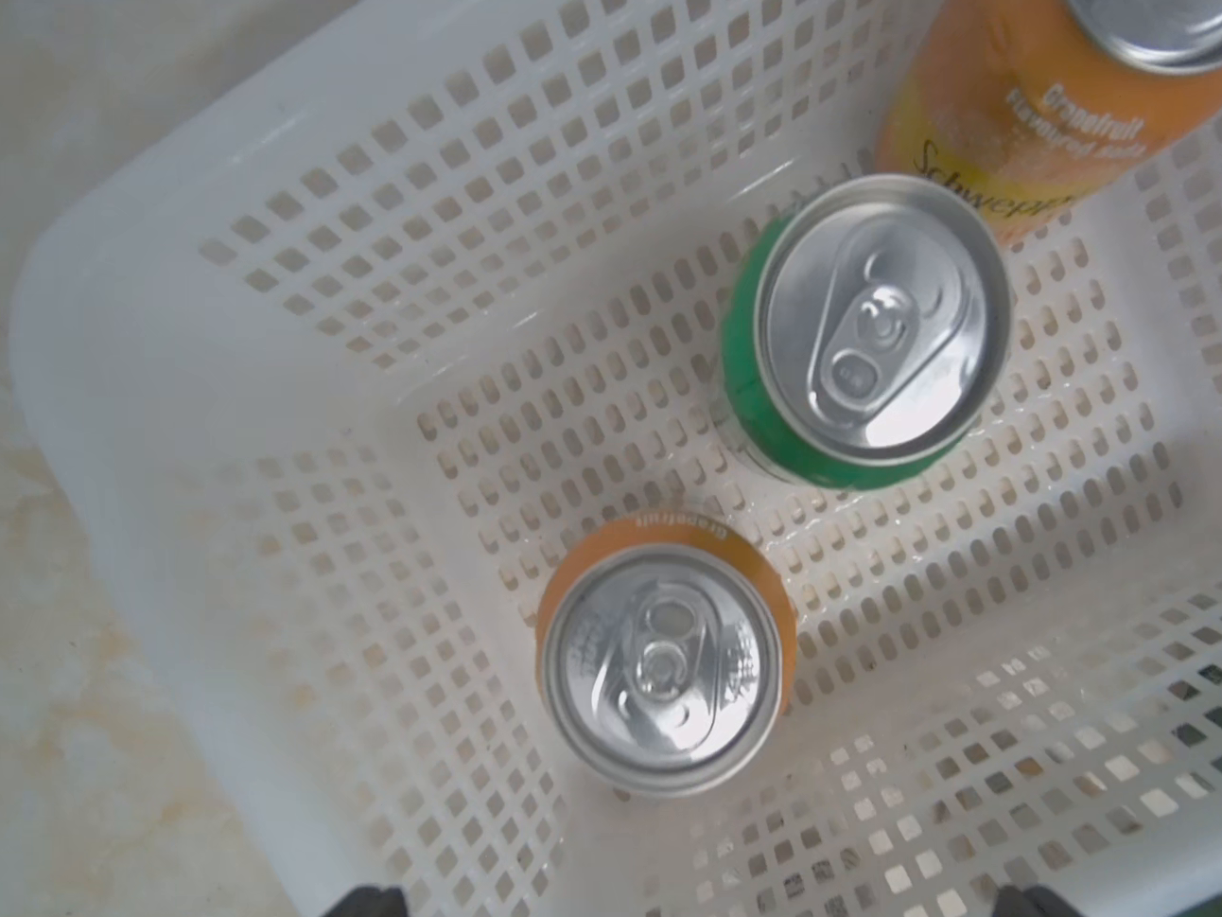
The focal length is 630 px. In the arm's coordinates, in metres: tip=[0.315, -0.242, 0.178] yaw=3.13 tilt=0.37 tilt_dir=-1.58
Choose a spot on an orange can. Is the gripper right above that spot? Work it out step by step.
Orange can: pixel (669, 619)
Going straight down, the gripper lands at: (680, 751)
Error right in the image ~ -0.002 m
Error up in the image ~ 0.029 m
Image right, in the arm's axes = (cos(yaw), sin(yaw)) = (cos(3.13), sin(3.13)) = (-1.000, 0.012)
Image up, in the arm's axes = (-sin(yaw), cos(yaw)) = (-0.012, -1.000)
Move = error right * image right + error up * image up = -0.002 * (-1.000, 0.012) + 0.029 * (-0.012, -1.000) = (0.002, -0.029) m
Goal = tip + move = (0.315, -0.242) + (0.002, -0.029) = (0.317, -0.271) m
Distance to move = sqrt(0.002**2 + (-0.029)**2) = 0.029 m
Lined up (within 0.02 m)? 0.029 >= 0.02, so no
